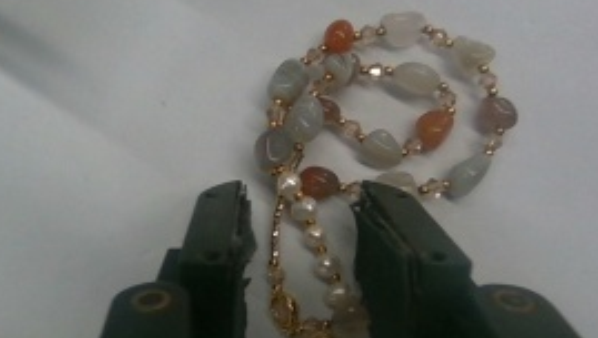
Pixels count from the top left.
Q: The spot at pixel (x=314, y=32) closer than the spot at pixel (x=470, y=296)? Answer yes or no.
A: no
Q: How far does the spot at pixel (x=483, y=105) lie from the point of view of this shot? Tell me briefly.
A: Estimated at 0.118 metres.
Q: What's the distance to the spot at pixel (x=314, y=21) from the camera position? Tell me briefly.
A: About 0.124 metres.
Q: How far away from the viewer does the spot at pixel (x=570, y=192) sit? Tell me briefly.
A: Estimated at 0.120 metres.
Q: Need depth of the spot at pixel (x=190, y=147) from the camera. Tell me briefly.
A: 0.115 metres, roughly.
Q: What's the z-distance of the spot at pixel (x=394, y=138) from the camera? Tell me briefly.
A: Estimated at 0.112 metres.
